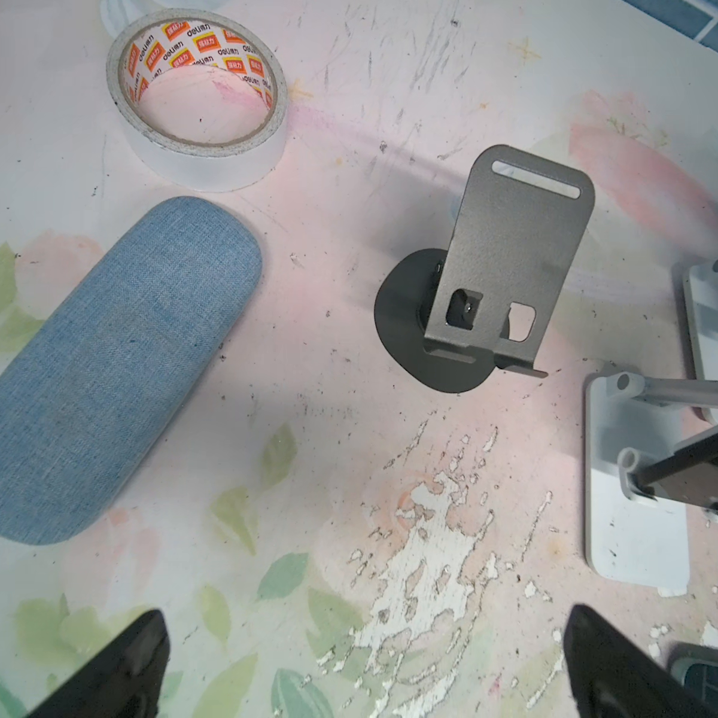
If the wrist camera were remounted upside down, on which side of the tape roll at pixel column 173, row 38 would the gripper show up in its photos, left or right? left
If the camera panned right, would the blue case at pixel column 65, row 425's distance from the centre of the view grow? yes
